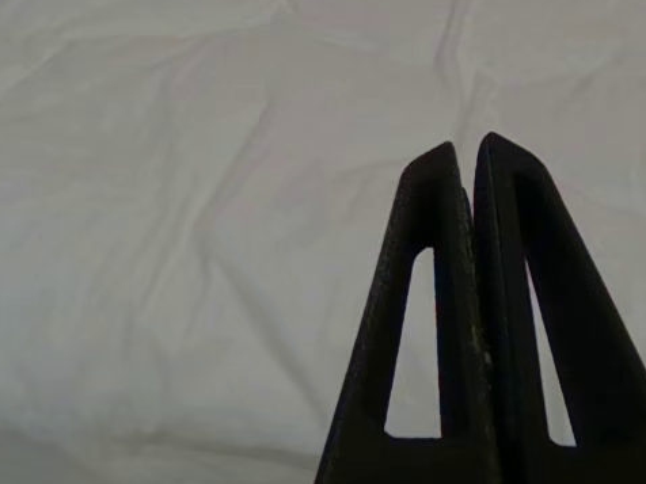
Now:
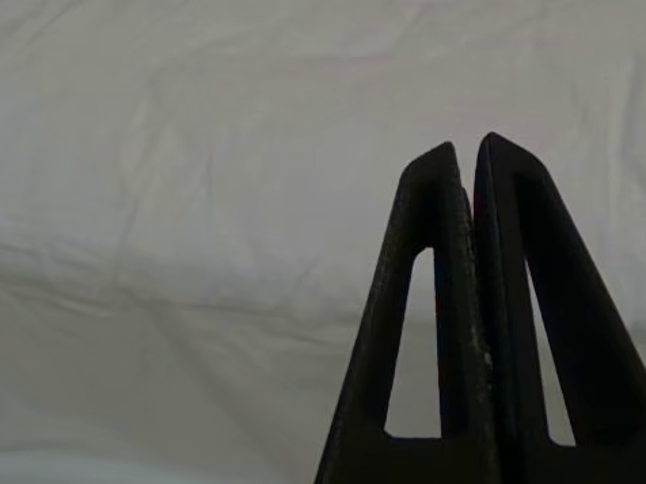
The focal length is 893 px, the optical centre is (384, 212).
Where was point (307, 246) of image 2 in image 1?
out of view
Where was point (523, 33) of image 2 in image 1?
[158, 76]
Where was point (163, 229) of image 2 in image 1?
out of view
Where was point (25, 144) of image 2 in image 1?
out of view
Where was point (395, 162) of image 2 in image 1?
out of view
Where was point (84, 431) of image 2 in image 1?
out of view
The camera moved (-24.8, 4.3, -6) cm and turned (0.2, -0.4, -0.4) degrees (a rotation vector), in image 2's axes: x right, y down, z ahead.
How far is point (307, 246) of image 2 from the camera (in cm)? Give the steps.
In image 1: out of view, so can't triangulate
Estimated depth ~ 51.0 cm
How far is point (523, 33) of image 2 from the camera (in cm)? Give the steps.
In image 1: (158, 76)
Lens distortion: small
With the camera's turn undone = (158, 76) rotated by (-0.2, 0.4, 0.4) degrees = (166, 78)
Shift in x = 166 - 523 = -357 px
Pixels from centre = 166 - 384 = -218 px
Depth = (focal length * move right - pixels from centre * move ahead) / shift = (893 * (-24.8) - (-218) * (-6)) / (-357) = (-22146.4 - 1308) / (-357) = -23454.4 / (-357) = 65.7 cm
